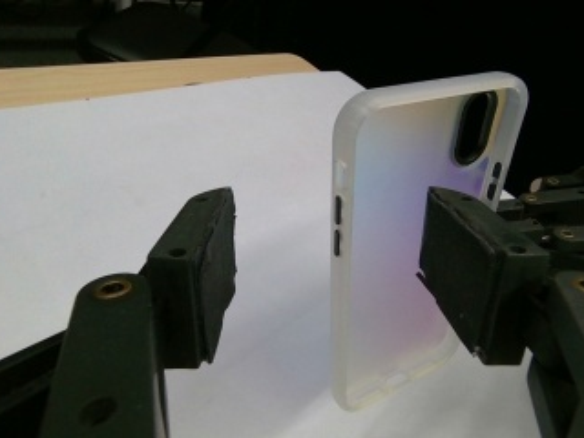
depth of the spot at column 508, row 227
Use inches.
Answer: 3.4
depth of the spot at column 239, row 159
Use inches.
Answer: 15.4
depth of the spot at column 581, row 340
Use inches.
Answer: 2.3
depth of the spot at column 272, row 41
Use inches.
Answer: 46.4
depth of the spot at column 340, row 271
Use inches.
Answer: 5.5
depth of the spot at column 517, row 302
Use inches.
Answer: 3.1
